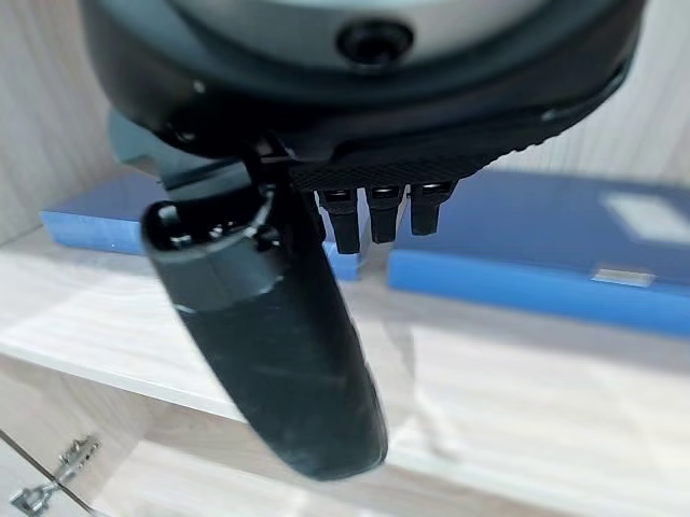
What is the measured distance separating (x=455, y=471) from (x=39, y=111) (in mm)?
600

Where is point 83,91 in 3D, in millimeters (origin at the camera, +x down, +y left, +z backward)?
(-250, 364, -452)

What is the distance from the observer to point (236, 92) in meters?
0.05

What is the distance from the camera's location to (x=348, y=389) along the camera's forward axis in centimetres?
8.7

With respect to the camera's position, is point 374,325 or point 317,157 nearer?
point 317,157

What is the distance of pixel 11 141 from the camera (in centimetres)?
39.5

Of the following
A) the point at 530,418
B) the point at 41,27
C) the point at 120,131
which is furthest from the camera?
the point at 41,27

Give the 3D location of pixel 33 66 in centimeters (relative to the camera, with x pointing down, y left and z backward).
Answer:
(-25.5, 38.8, -39.8)

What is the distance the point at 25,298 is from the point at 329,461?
14.87 inches

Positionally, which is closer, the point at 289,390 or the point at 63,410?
the point at 289,390

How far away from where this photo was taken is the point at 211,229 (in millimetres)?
64

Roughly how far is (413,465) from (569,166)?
39.8cm

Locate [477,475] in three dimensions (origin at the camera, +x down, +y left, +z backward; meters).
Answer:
(0.112, -0.072, -0.177)

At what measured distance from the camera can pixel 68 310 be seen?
0.30 meters

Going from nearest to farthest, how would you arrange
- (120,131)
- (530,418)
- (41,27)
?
(120,131) → (530,418) → (41,27)

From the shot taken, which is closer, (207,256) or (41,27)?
(207,256)

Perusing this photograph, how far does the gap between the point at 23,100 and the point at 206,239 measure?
0.54 m

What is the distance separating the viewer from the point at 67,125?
44.5 centimetres

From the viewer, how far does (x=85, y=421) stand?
1.492ft

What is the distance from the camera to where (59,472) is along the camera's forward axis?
0.43 metres

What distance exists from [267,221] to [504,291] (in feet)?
0.82

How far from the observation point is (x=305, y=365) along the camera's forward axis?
7.7cm

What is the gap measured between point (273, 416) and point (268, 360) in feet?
0.06
